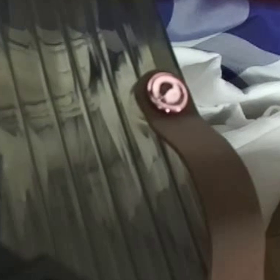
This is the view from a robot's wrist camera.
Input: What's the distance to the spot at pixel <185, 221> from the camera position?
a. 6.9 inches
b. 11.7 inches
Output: a
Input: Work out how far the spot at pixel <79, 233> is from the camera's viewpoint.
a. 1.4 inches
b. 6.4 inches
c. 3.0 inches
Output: b
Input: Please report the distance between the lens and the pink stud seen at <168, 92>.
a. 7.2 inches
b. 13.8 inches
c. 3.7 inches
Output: a
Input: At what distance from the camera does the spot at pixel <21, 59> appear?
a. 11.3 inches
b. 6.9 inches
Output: b
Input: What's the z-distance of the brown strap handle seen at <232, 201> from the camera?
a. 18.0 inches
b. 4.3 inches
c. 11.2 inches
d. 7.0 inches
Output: d
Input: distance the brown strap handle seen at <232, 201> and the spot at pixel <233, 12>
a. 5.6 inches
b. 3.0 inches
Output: a
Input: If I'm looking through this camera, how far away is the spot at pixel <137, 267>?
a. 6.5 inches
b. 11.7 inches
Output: a
